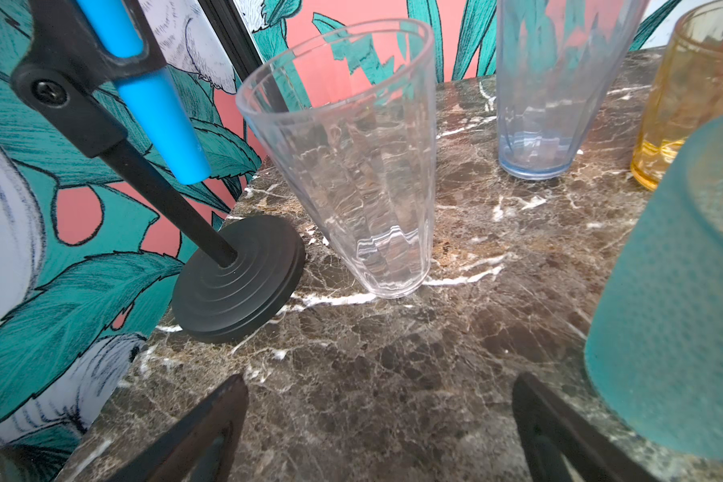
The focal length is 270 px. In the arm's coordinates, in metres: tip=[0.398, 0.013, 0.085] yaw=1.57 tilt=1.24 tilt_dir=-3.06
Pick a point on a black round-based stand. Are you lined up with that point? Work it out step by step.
Black round-based stand: at (238, 279)
Going straight down, the gripper lands at: (404, 432)
Error right in the picture ≈ -0.122 m
Error up in the picture ≈ 0.097 m
Picture right, in the arm's axes = (cos(yaw), sin(yaw)) = (cos(1.57), sin(1.57)) = (0.001, 1.000)
Picture up, in the arm's axes = (-sin(yaw), cos(yaw)) = (-1.000, 0.001)
Move = error right × picture right + error up × picture up = -0.122 × (0.001, 1.000) + 0.097 × (-1.000, 0.001) = (-0.097, -0.122) m
Goal = tip + move = (0.398, 0.013) + (-0.097, -0.122) = (0.301, -0.109) m
Length of the move = √((-0.097)² + (-0.122)²) = 0.156 m
Lined up (within 0.02 m)? 0.156 ≥ 0.02, so no
